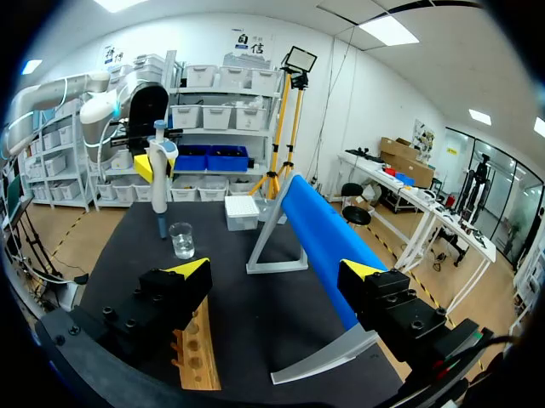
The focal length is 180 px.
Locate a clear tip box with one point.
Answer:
[241, 212]

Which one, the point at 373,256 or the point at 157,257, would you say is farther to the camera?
the point at 157,257

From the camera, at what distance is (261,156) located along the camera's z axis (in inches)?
93.69

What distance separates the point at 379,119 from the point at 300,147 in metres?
1.641

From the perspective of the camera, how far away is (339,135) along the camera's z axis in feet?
8.352

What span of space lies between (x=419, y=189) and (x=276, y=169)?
179.5 centimetres

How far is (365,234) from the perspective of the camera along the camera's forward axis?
202.9cm

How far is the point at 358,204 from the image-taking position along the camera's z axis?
6.954 ft

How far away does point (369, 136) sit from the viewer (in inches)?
105.72

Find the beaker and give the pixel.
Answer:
(181, 241)

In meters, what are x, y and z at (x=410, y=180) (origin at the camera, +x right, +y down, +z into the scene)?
(1.475, -0.192, 1.558)

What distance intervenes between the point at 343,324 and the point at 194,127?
1802mm

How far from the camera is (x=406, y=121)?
9.029 feet

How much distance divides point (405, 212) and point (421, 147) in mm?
1852

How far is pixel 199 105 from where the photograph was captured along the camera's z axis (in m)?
1.388

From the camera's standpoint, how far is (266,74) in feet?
4.786

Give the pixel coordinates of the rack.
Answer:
(193, 352)

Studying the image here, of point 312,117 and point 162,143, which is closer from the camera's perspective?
point 162,143

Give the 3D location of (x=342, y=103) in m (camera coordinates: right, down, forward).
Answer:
(1.008, -1.439, 2.317)

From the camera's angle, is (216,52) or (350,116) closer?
(216,52)
